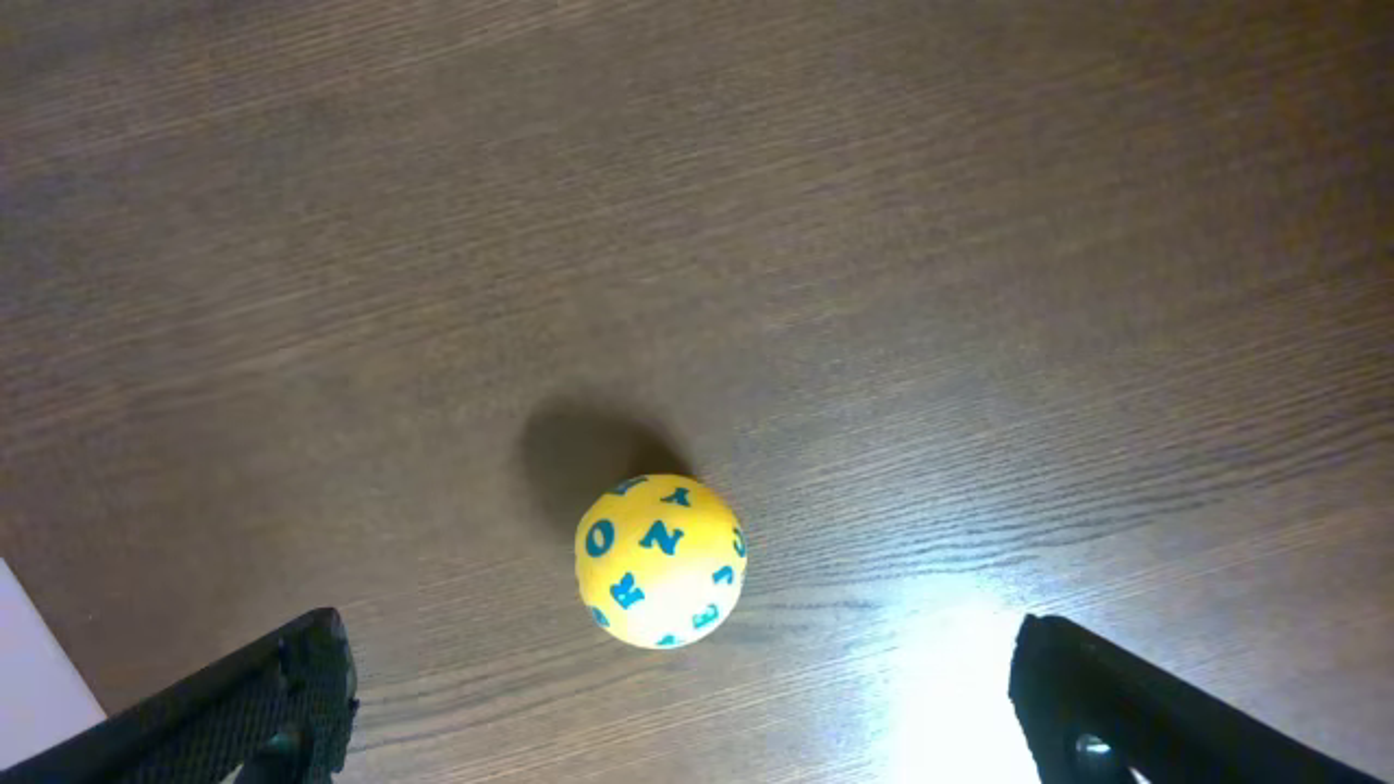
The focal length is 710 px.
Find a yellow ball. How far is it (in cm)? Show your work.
Location: (661, 541)
Edges: (661, 475), (661, 647)
Span in the image = 647 - 475 = 172 px
Actual span ≈ 6.1 cm
Distance from the camera = focal length · actual span / span in the image = 710 · 6.1 / 172 = 25.2 cm
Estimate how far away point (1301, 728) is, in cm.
34.5
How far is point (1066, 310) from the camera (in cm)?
31.0
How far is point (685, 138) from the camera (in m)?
0.289
